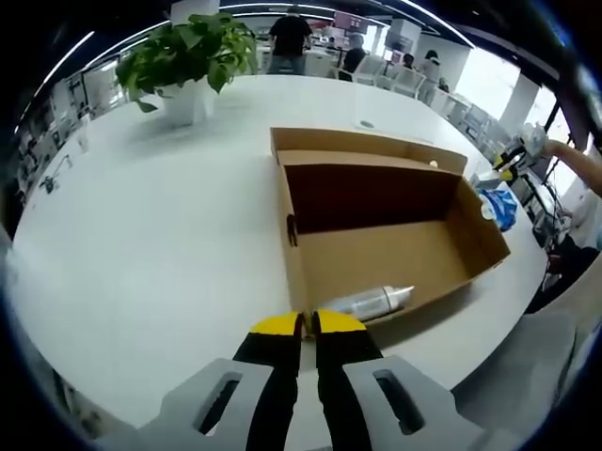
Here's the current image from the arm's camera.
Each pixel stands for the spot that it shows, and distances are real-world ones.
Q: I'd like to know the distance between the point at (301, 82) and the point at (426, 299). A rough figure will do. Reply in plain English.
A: approx 0.88 metres
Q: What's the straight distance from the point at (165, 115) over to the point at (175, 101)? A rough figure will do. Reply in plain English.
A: Roughly 0.19 metres in a straight line.
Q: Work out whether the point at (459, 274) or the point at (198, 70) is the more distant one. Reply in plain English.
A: The point at (198, 70) is the farther one.
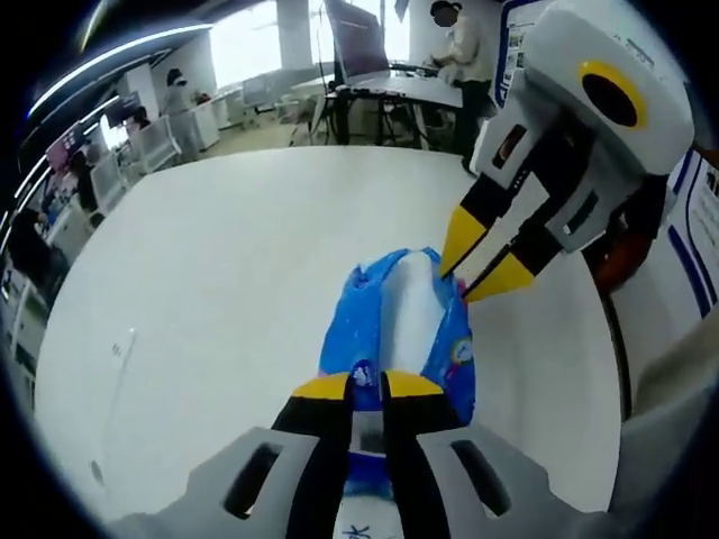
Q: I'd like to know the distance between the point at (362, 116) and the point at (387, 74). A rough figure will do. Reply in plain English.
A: approx 1.82 metres
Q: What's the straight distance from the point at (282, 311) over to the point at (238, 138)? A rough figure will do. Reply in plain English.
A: Roughly 3.74 metres in a straight line.
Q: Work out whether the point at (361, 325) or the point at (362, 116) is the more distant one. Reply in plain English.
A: The point at (362, 116) is the farther one.
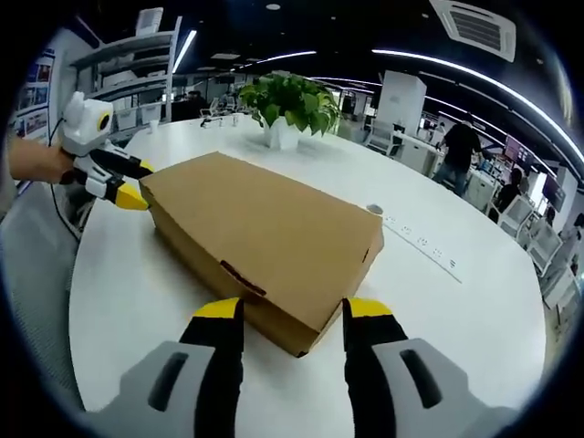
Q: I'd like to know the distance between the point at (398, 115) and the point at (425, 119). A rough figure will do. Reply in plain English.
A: approx 1.46 metres
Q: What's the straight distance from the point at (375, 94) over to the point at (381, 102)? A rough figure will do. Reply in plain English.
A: Roughly 0.50 metres in a straight line.
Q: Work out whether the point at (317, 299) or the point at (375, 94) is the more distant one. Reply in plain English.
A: The point at (375, 94) is the farther one.
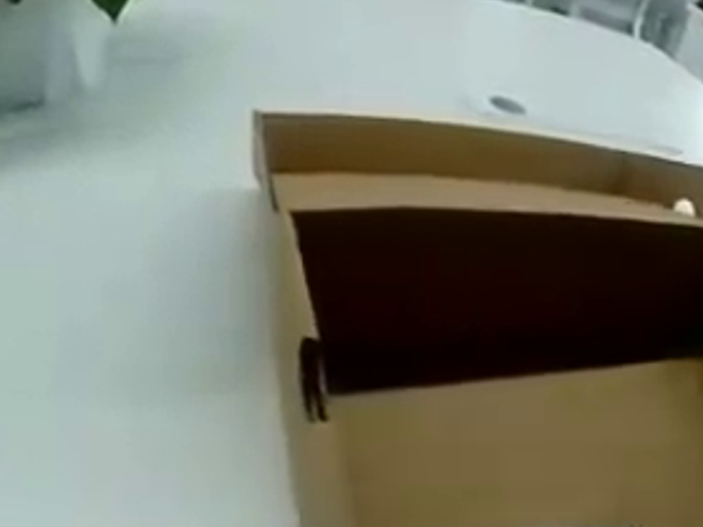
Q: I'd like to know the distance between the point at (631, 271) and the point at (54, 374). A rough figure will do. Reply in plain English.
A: approx 0.30 metres
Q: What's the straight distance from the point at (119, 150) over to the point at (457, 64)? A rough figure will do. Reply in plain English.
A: Roughly 0.41 metres in a straight line.
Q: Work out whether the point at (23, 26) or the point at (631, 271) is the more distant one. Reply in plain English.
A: The point at (23, 26) is the farther one.
